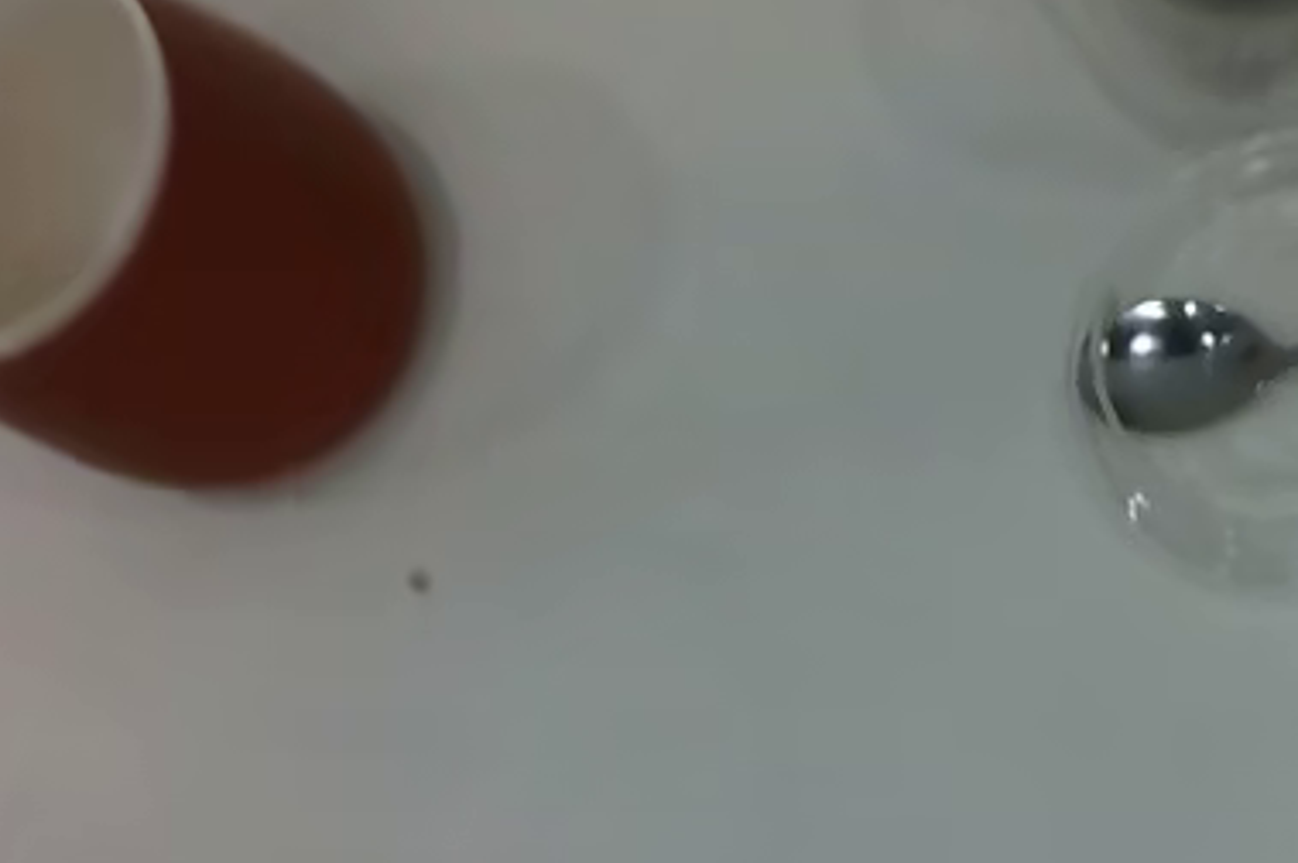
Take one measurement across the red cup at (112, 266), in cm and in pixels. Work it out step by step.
True size ~ 8.7 cm
Opposite edges: (28, 434), (232, 27)
Size in the image = sqrt((232 - 28)**2 + (434 - 27)**2) = 455 px
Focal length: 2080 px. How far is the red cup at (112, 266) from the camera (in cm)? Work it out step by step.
Depth = focal length * true size / size in the image = 2080 * 8.7 / 455 = 39.8 cm
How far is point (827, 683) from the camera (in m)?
0.410
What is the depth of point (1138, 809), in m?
0.389
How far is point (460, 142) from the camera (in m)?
0.456
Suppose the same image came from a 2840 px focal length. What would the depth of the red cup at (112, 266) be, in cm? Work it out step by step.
Depth = focal length * true size / size in the image = 2840 * 8.7 / 455 = 54.3 cm
